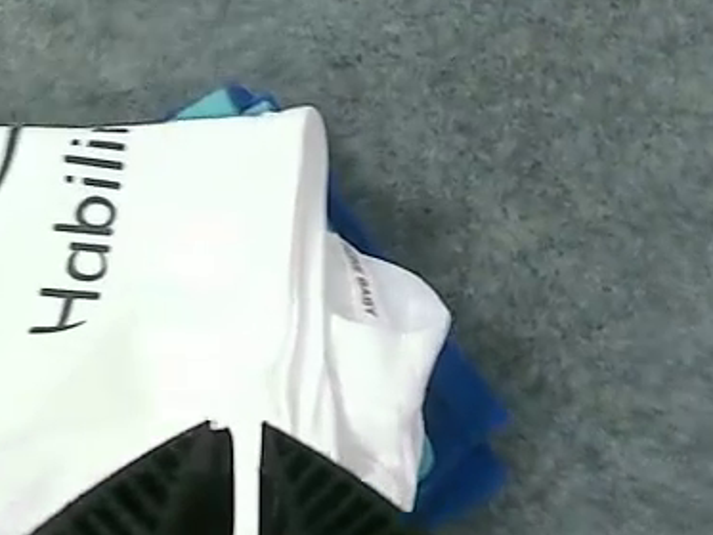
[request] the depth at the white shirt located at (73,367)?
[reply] 23.5 cm
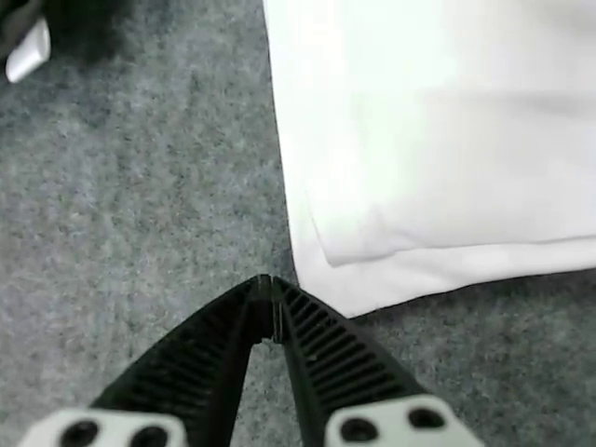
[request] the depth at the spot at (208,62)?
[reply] 13.2 cm
